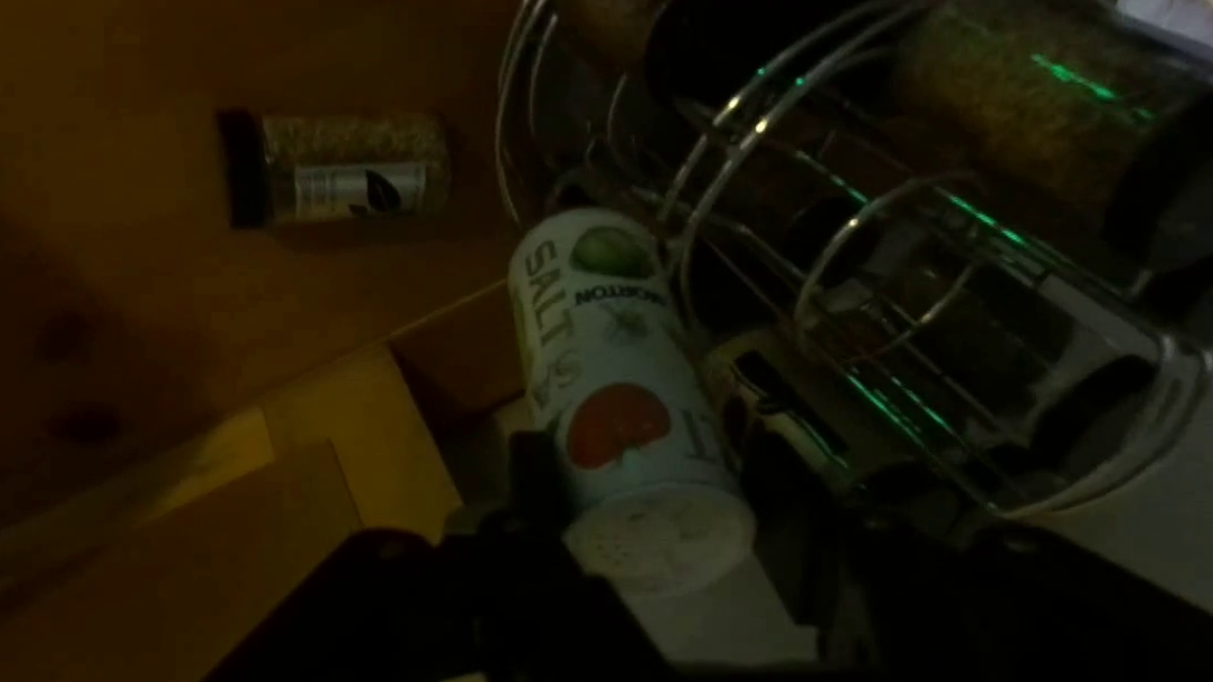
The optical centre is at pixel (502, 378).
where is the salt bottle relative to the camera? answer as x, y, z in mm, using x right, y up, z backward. (22, 13, -177)
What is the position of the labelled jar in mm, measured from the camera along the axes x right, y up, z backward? (-57, 83, -321)
